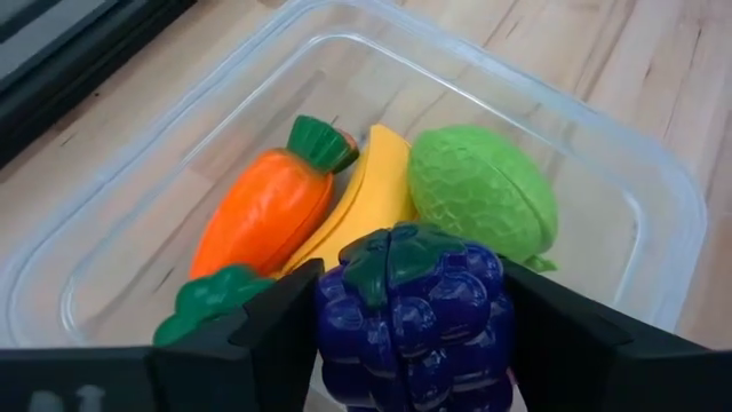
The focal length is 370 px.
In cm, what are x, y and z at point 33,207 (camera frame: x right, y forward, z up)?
(-16.6, 18.1, 0.1)

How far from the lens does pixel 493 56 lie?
23.1 cm

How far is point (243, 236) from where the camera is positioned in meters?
0.14

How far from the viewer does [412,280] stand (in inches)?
2.98

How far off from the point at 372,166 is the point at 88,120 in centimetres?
16.3

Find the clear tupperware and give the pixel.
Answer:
(641, 196)

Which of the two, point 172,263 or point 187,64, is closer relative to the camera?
point 172,263

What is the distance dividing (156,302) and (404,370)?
14.0 centimetres

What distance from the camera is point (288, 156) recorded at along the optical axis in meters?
0.15

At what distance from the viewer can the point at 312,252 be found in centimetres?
14.6

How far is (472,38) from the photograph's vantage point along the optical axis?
0.24m

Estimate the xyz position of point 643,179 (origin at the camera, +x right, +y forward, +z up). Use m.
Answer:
(0.151, 0.202, 0.017)

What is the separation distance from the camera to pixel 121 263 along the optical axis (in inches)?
6.79

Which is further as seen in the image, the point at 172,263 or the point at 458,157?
the point at 172,263

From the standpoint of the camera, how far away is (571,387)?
0.222 ft

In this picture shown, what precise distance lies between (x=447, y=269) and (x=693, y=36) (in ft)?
0.95

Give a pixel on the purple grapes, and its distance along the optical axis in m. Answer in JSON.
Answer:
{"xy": [413, 315], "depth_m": 0.072}

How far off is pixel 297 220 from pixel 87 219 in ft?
0.38

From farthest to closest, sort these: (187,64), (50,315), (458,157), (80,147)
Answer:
(187,64), (80,147), (50,315), (458,157)
